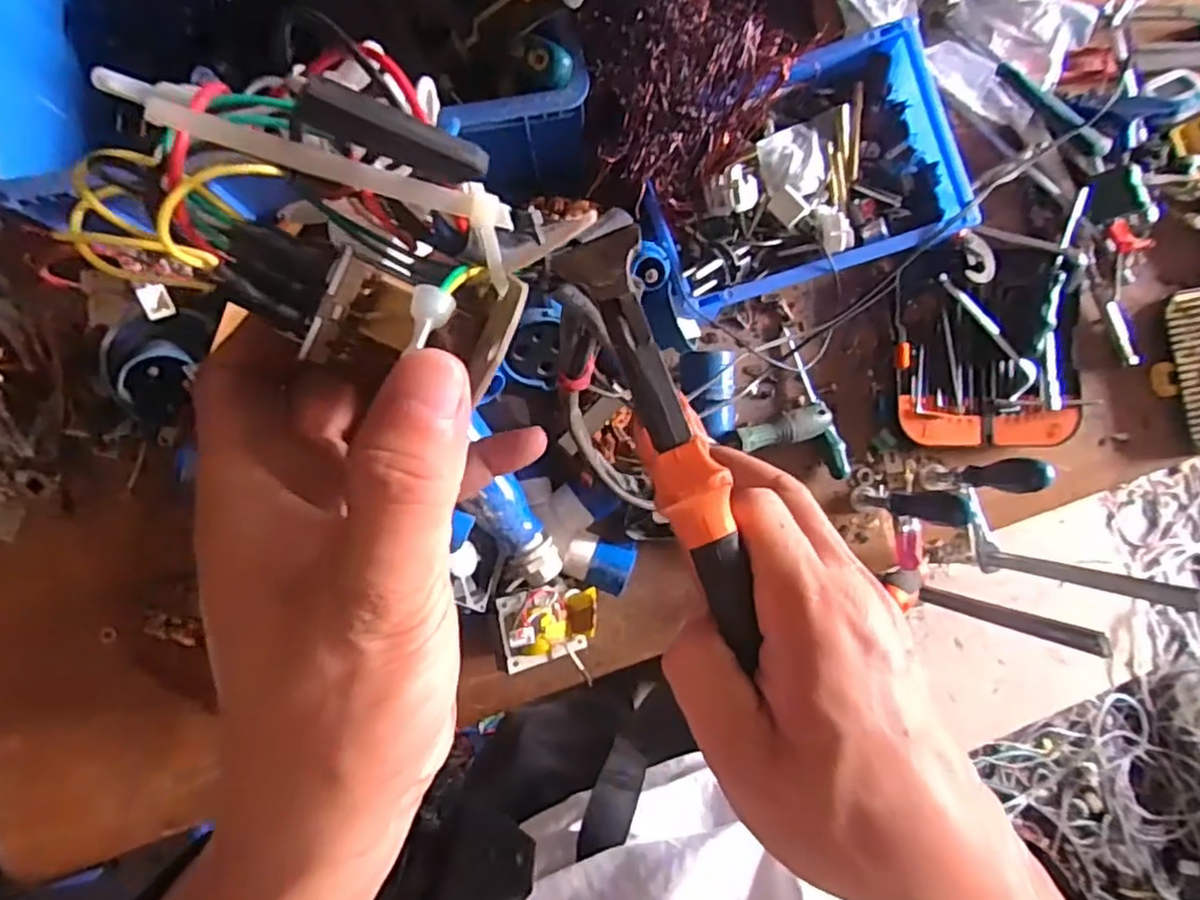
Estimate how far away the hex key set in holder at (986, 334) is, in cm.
74.4
